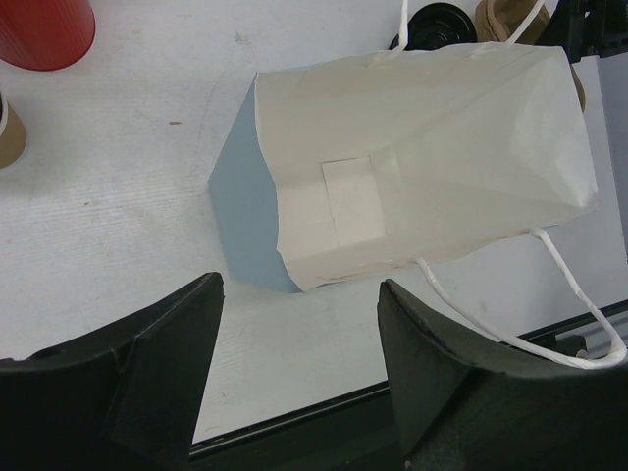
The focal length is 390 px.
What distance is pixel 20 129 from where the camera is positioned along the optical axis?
341 millimetres

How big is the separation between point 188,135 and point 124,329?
1.217 ft

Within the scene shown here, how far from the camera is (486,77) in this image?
10.51 inches

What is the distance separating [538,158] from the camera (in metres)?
0.268

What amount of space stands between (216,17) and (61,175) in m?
0.244

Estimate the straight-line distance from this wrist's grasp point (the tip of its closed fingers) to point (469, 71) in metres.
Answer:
0.200

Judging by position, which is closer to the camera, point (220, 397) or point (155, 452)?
point (155, 452)

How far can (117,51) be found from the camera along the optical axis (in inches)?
15.82

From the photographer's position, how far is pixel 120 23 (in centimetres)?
40.4

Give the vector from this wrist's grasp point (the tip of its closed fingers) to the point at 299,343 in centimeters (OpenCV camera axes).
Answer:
(-1.0, 10.6, 30.8)

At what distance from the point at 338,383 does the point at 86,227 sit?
331mm

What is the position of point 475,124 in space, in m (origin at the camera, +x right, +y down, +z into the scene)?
(0.130, -0.092, 0.304)

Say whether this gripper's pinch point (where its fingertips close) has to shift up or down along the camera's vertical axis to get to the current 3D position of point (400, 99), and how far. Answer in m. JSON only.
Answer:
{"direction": "up", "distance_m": 0.121}

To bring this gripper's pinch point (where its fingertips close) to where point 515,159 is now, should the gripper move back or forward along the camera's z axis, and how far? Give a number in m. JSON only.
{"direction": "forward", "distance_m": 0.133}

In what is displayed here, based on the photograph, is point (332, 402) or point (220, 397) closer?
point (220, 397)

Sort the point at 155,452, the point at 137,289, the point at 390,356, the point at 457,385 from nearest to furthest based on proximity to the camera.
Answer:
the point at 457,385
the point at 155,452
the point at 390,356
the point at 137,289

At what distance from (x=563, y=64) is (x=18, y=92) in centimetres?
46.7

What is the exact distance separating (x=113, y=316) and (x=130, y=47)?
28.3 centimetres

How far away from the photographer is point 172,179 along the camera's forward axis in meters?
0.416

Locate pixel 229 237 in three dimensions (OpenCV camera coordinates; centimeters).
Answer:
(-8.4, -0.2, 39.0)

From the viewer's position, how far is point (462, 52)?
227 millimetres

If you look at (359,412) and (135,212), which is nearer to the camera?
(135,212)

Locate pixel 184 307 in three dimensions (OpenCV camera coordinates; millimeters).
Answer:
(-35, 19, 107)

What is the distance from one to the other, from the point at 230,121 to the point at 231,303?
0.680ft

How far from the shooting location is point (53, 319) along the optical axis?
0.372 m

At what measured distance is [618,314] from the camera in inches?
25.95

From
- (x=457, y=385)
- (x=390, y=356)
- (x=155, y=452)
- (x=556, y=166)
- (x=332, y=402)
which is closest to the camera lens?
(x=457, y=385)
